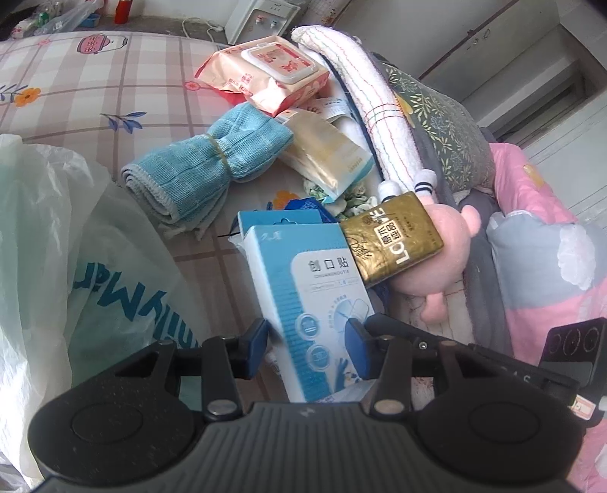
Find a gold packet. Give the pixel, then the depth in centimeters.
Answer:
(390, 238), 19.8 centimeters

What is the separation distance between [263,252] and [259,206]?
0.332ft

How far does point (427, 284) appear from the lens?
227 mm

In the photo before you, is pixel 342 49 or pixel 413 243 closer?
pixel 413 243

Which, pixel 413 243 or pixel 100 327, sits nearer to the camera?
pixel 100 327

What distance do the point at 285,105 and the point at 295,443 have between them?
12.21 inches

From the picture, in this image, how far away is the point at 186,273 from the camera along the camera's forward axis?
19.7 centimetres

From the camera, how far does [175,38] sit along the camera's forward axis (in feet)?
0.95

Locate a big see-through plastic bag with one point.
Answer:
(56, 246)

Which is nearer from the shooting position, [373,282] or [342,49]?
[373,282]

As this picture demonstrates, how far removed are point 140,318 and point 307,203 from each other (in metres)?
0.17

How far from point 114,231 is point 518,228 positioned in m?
0.51

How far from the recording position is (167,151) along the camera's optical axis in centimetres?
18.8

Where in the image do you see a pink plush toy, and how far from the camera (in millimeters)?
(452, 257), 218 millimeters

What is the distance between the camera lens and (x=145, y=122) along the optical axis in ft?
0.73

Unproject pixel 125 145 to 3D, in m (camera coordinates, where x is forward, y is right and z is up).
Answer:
(0.203, -0.163, 0.104)

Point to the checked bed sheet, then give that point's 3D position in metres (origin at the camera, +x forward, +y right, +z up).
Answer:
[95, 94], at (0.197, -0.224, 0.176)

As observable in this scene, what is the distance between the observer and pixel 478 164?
1.545 feet

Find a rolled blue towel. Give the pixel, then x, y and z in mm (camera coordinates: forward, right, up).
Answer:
(212,167), at (205, -74, 73)

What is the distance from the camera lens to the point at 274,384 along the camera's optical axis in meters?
0.20

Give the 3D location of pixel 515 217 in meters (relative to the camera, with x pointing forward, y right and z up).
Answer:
(0.374, 0.347, 0.071)

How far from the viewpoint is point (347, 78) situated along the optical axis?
0.37 meters
